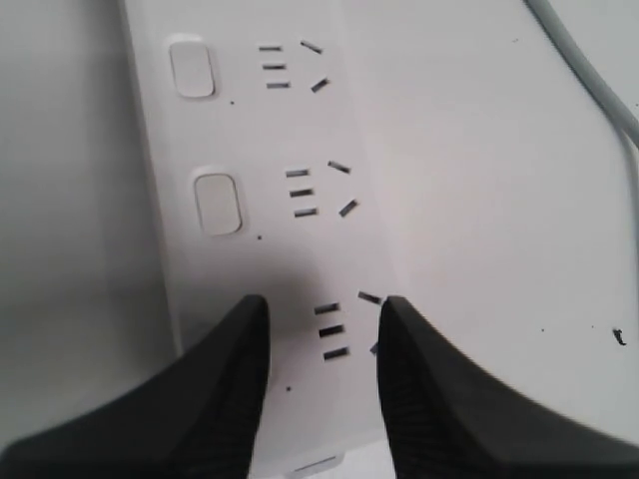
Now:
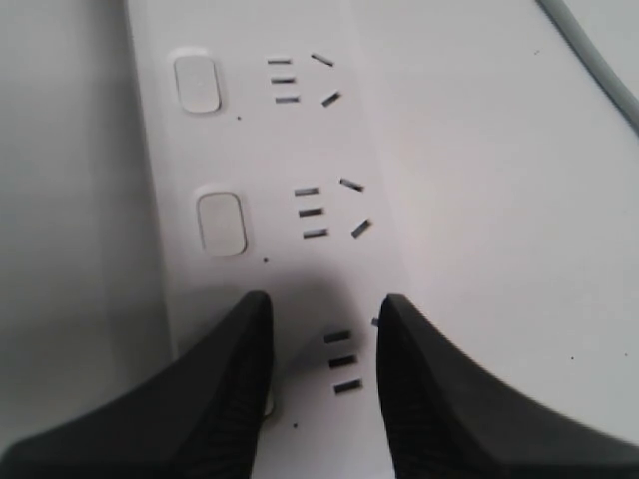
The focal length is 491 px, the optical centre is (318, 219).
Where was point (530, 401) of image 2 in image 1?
on the gripper
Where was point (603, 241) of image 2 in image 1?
[533, 246]
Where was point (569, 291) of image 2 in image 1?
[503, 290]
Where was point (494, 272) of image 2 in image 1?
[438, 275]
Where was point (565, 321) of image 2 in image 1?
[500, 316]
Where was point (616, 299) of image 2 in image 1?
[544, 296]
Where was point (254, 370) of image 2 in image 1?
on the gripper
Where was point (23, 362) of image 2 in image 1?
[24, 363]
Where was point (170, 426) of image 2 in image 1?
on the gripper
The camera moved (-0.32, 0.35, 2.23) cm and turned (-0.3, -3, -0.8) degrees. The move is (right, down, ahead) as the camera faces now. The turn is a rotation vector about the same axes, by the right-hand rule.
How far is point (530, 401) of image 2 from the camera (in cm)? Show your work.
Same point in image 1: it moves with the camera, so can't triangulate
Estimated depth ≈ 7.3 cm
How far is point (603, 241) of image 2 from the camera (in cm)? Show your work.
Same point in image 1: (533, 246)
Lens distortion: small
Corrected for the turn = (533, 246) rotated by (0.3, 3, 0.8) degrees = (564, 247)
Disparity in x = 564 − 603 = -39 px
Pixels from centre = 564 − 318 = 246 px
Depth = (focal length × move right − pixels from centre × move ahead) ÷ disparity = (491 × (-0.32) − 246 × 2.23) ÷ (-39) = (-157.12 − 548.58) ÷ (-39) = -705.7 ÷ (-39) = 18.1 cm
